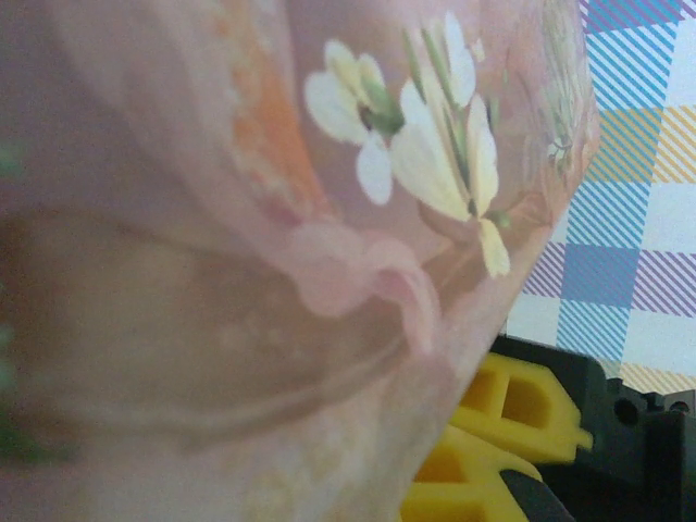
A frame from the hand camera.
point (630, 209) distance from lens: 541 millimeters.
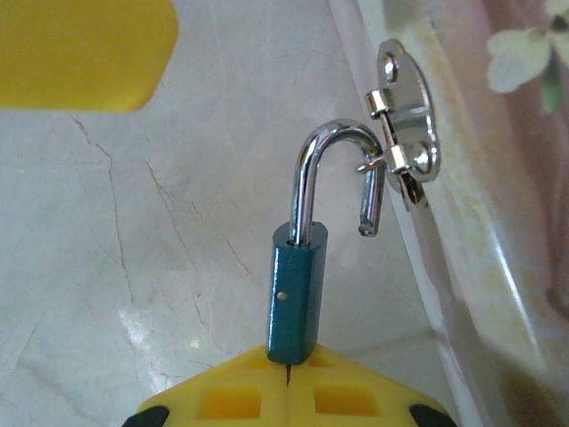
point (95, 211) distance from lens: 152 millimeters.
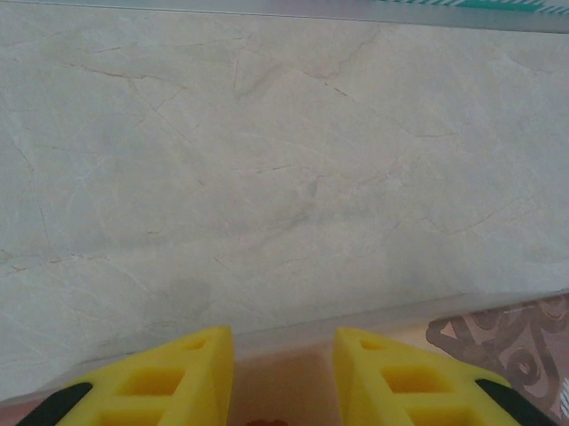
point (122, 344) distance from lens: 161 millimeters.
